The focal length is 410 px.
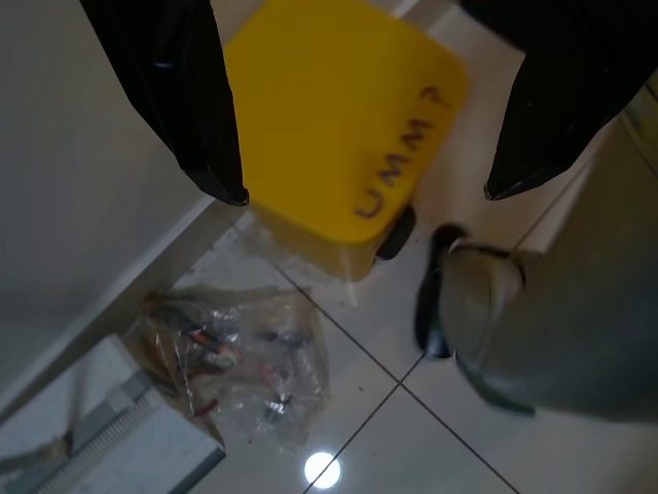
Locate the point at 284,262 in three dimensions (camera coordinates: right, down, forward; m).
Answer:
(-0.068, 0.012, 0.583)

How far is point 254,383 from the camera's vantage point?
0.525 m

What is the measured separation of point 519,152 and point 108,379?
0.453 m

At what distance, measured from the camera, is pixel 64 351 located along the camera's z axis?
1.650ft

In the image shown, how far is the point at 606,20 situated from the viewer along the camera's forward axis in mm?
66

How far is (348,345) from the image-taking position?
57.3cm

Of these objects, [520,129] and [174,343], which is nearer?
[520,129]

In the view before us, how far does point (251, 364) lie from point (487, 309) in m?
0.361

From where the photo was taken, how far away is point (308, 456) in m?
0.535

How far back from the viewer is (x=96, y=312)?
506mm

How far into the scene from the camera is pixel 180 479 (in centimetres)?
45.8

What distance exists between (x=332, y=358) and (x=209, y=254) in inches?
8.80

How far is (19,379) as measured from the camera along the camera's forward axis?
483 millimetres

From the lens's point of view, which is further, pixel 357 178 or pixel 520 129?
pixel 357 178

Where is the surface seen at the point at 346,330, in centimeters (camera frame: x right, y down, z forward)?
(2.0, 10.7, 57.8)

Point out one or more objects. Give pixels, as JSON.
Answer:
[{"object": "yellow box", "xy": [339, 124]}]

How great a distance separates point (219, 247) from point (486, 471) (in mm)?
476

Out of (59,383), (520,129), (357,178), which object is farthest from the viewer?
(59,383)
